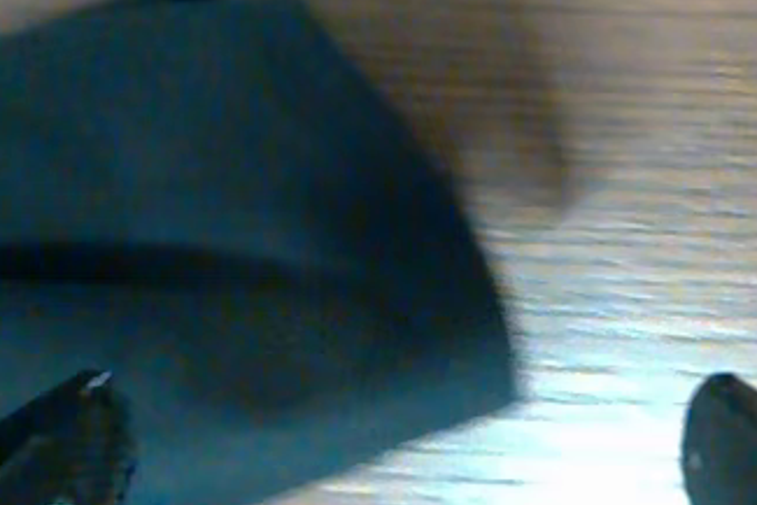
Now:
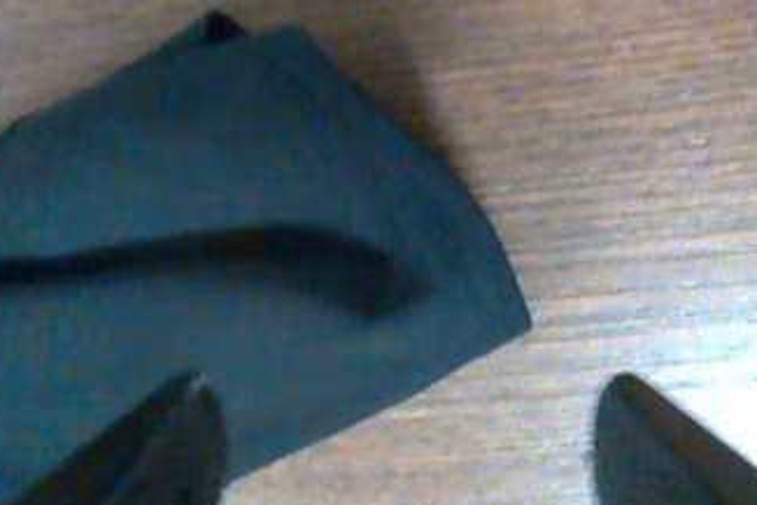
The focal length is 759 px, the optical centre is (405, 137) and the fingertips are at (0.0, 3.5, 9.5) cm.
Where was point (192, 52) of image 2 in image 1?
[146, 9]
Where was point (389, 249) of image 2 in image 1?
[360, 286]
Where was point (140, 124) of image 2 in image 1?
[65, 91]
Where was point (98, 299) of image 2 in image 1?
out of view
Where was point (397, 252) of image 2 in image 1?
[372, 297]
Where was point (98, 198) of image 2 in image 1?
out of view
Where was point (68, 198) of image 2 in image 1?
out of view
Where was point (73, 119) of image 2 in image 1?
out of view
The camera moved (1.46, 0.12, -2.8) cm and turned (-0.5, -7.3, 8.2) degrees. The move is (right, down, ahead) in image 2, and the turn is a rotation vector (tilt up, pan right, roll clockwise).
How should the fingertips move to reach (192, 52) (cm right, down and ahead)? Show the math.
Match in image 1: (146, 9)
Lens distortion: small
Corrected for the turn = (146, 9) rotated by (0.5, 7.3, -8.2) degrees = (234, 37)
Shift in x = 234 - 192 = 42 px
Pixels from centre = 234 - 405 = -171 px
Depth = (focal length × move right - pixels from centre × move ahead) / shift = (759 × 1.46 - (-171) × (-2.8)) / 42 = (1108.14 - 478.8) / 42 = 629.34 / 42 = 15.0 cm
Right of the camera = (x - centre x) × depth / focal length = (192 - 405) × 15.0 / 759 = -4.2 cm
Down from the camera = (y - centre y) × depth / focal length = (52 - 137) × 15.0 / 759 = -1.7 cm
From the fingertips = (right, down, depth) - fingertips = (-4.2, -1.7, 15.0) - (0.0, 3.5, 9.5) = (-4.2, -5.2, 5.5) cm
Between the fingers? no
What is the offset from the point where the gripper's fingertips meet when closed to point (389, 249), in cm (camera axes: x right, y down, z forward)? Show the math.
Match in image 1: (360, 286)
Lens distortion: small
Corrected for the turn = (360, 286) rotated by (0.5, 7.3, -8.2) degrees = (478, 277)
Shift in x = 478 - 389 = 89 px
Pixels from centre = 478 - 405 = 73 px
Depth = (focal length × move right - pixels from centre × move ahead) / shift = (759 × 1.46 - 73 × (-2.8)) / 89 = (1108.14 - (-204.4)) / 89 = 1312.54 / 89 = 14.7 cm
Right of the camera = (x - centre x) × depth / focal length = (389 - 405) × 14.7 / 759 = -0.3 cm
Down from the camera = (y - centre y) × depth / focal length = (249 - 137) × 14.7 / 759 = 2.2 cm
From the fingertips = (right, down, depth) - fingertips = (-0.3, 2.2, 14.7) - (0.0, 3.5, 9.5) = (-0.3, -1.3, 5.2) cm
Between the fingers? no
